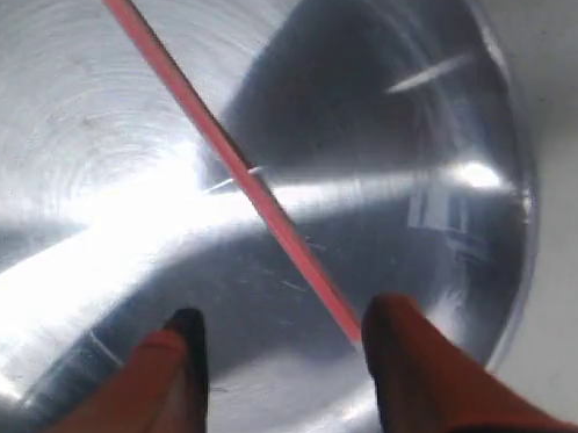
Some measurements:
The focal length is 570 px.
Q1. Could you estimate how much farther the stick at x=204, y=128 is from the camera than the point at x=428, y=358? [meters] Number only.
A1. 0.096

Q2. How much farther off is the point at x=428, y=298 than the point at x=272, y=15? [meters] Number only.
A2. 0.029

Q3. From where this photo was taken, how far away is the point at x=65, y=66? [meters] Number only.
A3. 0.188

